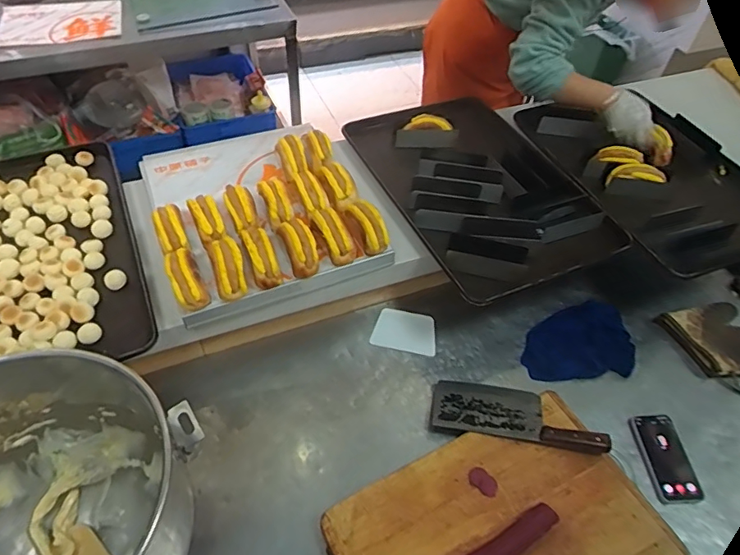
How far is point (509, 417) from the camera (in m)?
0.90
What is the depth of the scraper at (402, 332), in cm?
104.0
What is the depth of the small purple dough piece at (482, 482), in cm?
82.8
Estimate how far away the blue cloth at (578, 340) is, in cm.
105.0
